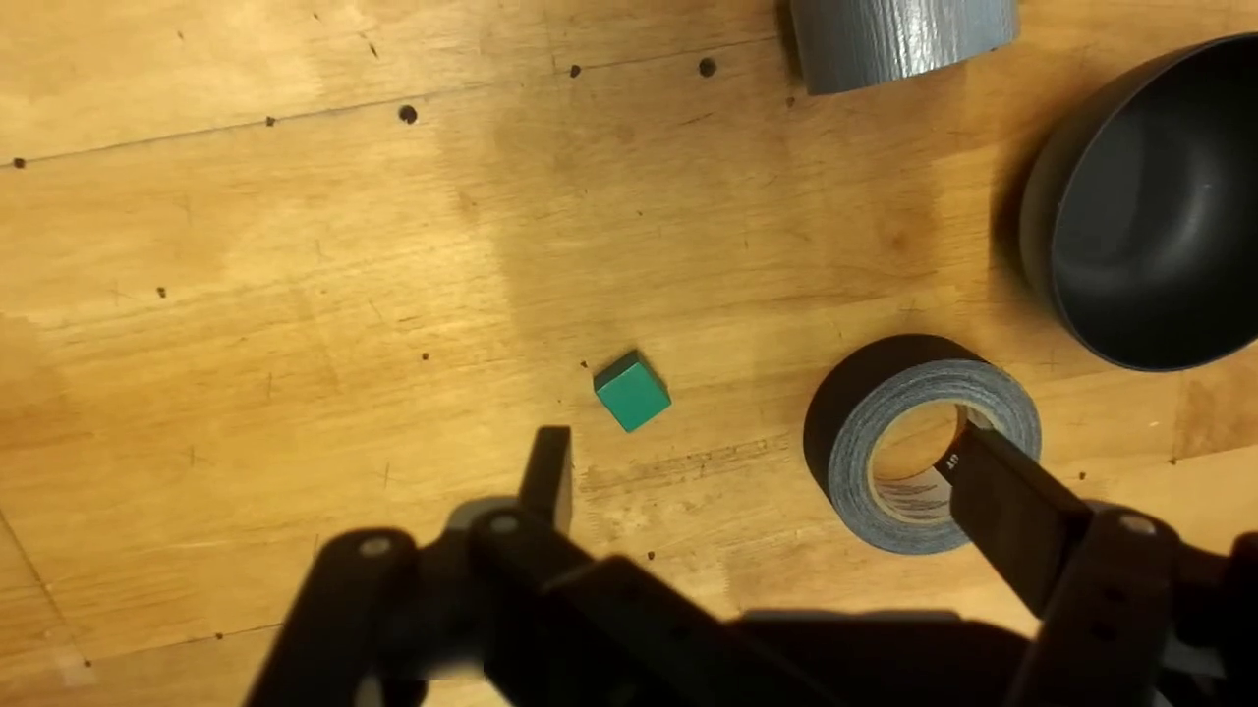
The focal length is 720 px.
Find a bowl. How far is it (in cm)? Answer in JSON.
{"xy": [1141, 237], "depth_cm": 43.1}
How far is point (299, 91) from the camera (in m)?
0.37
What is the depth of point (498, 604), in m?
0.11
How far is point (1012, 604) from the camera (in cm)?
52.6
